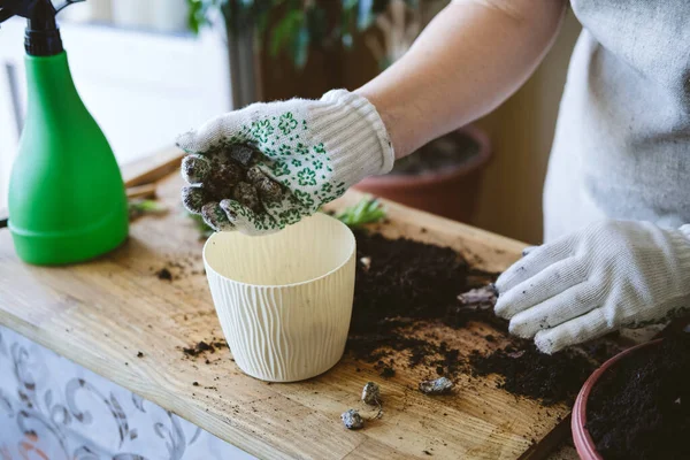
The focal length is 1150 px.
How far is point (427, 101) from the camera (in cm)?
104.6
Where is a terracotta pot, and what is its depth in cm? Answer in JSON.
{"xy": [437, 184], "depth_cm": 181.9}
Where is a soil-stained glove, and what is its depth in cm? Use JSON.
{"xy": [281, 159], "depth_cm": 97.2}
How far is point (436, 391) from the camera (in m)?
0.96
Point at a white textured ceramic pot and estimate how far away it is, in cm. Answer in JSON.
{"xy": [284, 297], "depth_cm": 93.4}
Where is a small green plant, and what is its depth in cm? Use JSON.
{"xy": [362, 213], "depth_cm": 122.9}
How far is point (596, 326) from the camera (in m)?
0.95
